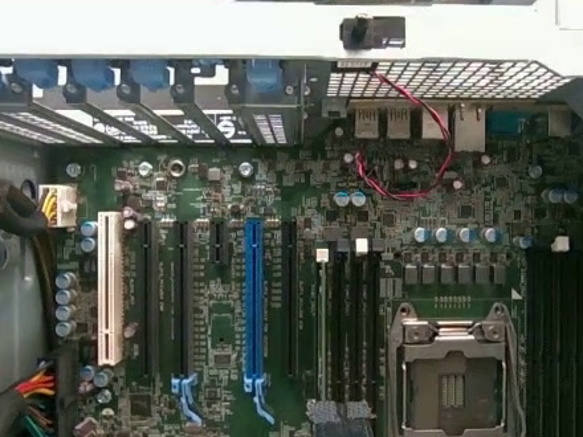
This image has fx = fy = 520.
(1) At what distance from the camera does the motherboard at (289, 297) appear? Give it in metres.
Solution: Approximately 0.297 m.
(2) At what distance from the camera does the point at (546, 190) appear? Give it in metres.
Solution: Approximately 0.303 m.
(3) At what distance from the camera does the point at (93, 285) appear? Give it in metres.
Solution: Approximately 0.309 m.
